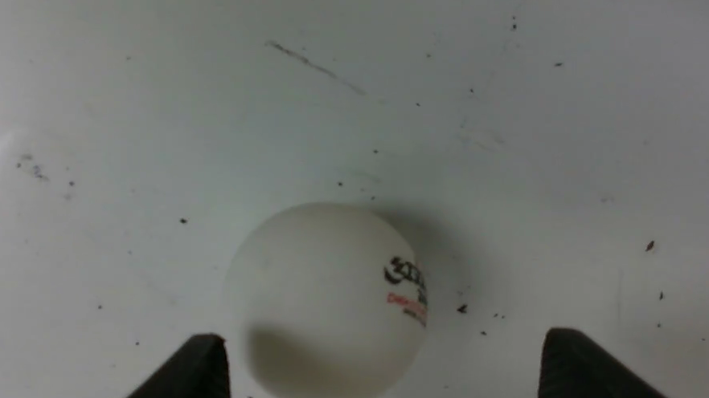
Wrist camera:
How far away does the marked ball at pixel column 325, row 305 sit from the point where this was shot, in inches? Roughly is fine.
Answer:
5
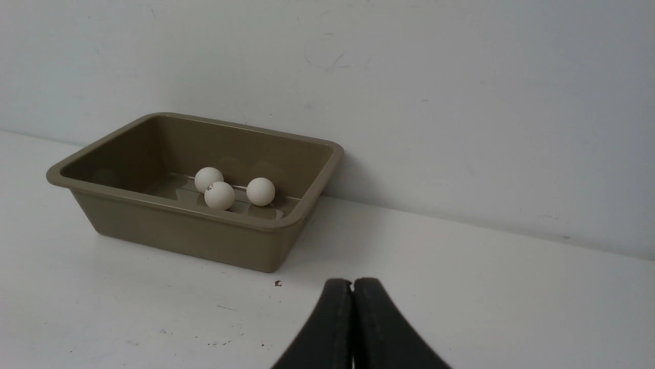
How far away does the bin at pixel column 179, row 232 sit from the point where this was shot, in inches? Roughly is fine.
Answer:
21
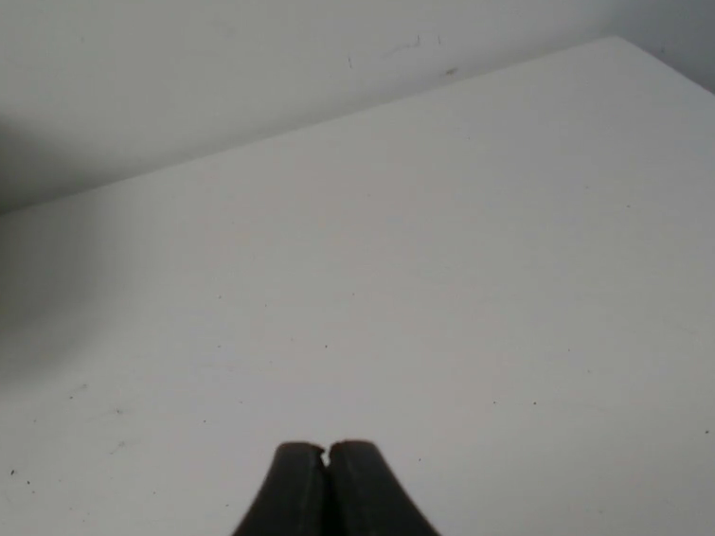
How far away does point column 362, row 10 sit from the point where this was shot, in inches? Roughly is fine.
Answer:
22
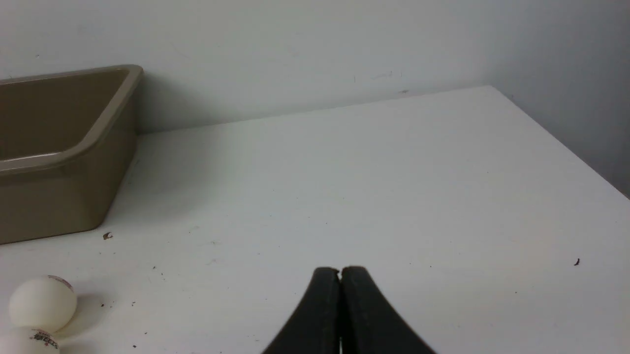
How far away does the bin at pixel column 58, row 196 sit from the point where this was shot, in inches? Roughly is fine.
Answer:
15
